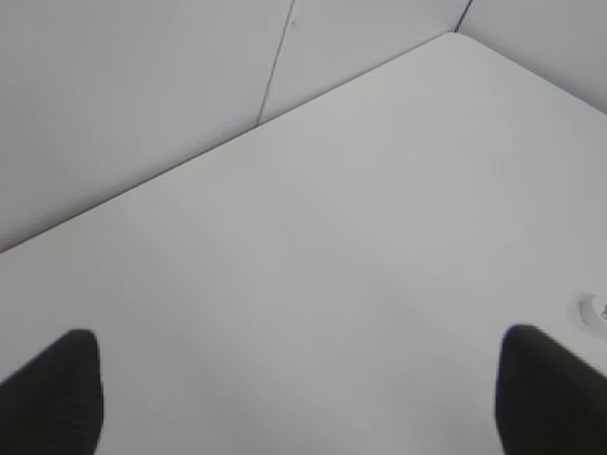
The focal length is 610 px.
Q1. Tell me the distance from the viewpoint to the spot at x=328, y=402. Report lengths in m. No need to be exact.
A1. 0.36 m

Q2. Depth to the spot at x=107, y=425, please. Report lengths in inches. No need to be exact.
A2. 12 in

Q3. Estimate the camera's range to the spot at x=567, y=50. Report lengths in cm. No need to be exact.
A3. 75 cm

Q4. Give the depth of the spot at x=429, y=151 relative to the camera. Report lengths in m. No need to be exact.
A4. 0.57 m

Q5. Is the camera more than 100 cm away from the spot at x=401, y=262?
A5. no

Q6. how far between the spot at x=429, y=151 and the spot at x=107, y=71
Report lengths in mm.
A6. 321 mm

